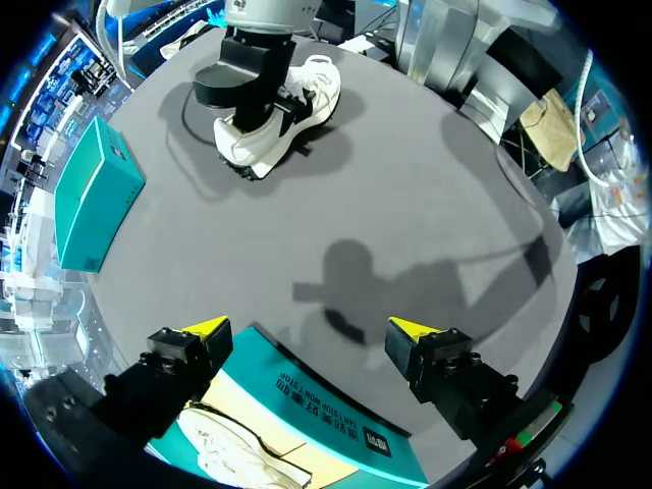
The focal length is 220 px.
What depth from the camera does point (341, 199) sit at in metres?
0.332

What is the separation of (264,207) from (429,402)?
450mm

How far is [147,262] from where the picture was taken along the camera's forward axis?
33.7 cm

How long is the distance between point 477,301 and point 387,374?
0.198 meters

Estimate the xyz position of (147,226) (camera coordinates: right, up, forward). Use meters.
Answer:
(-0.368, 0.037, 0.350)

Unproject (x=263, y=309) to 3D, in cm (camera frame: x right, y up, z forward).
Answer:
(-8.7, -9.9, 31.3)

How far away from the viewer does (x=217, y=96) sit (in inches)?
6.17

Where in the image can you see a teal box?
[93,194]

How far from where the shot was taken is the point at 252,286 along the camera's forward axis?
31.9 cm

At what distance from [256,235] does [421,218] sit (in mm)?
266

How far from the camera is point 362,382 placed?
285 millimetres

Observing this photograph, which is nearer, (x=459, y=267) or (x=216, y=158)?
(x=459, y=267)

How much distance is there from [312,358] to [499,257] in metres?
0.378

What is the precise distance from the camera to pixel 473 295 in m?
0.294

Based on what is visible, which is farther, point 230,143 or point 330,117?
point 330,117

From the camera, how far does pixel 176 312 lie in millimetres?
318

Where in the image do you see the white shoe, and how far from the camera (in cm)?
(324,79), 30.4 cm

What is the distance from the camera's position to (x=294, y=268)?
32.0 cm

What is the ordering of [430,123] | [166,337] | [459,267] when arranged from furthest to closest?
[430,123]
[459,267]
[166,337]
